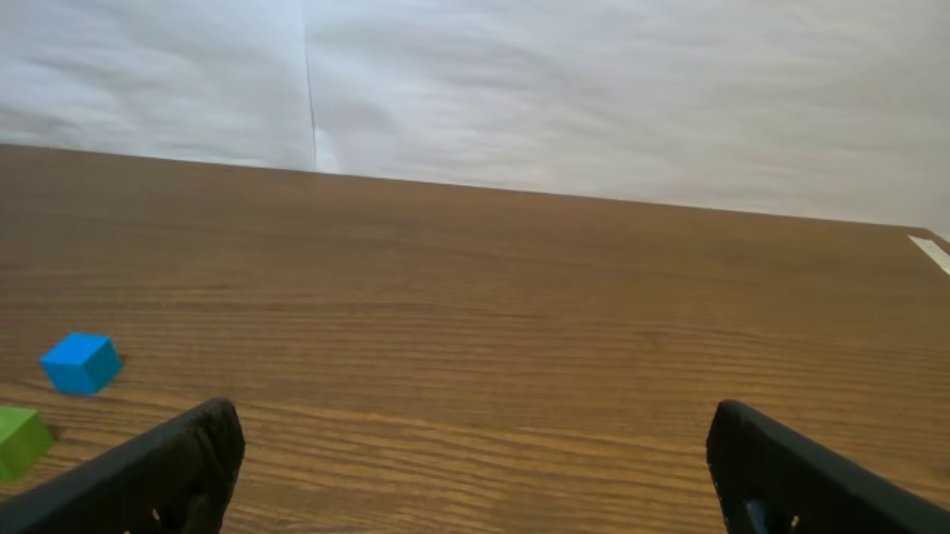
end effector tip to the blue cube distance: 0.312 m.
